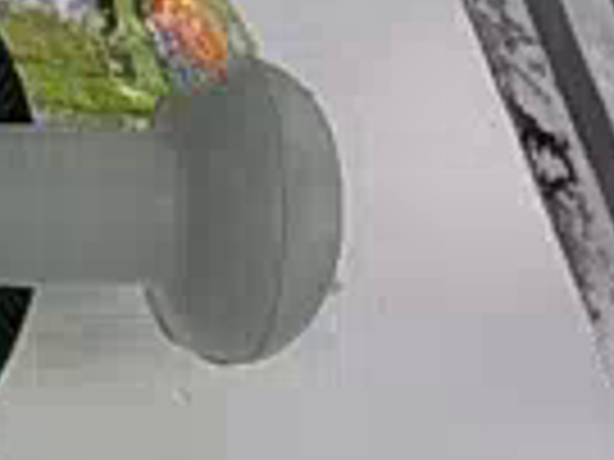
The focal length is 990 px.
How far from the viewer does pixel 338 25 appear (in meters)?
0.592

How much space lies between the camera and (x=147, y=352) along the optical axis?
38.3 centimetres

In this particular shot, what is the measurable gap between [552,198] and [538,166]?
0.094 m

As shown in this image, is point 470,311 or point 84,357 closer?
point 84,357

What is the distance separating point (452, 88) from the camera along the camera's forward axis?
0.664 m

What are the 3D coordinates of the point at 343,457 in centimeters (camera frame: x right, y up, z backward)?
(1.6, -10.0, -43.8)

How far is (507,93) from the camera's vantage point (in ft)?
8.817

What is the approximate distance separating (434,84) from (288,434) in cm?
30.8

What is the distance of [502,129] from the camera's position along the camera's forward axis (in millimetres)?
697

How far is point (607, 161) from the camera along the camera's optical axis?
3.040 metres

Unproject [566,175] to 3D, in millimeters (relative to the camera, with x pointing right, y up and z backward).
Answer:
(732, 155, -2767)

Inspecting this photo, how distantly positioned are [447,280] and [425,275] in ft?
0.076

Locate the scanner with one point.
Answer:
[84, 207]

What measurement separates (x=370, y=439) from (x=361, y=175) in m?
0.151

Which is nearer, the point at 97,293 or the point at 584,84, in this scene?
the point at 97,293

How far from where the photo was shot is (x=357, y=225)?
51.5 centimetres

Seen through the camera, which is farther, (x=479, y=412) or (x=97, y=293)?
(x=479, y=412)

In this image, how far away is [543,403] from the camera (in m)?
0.584
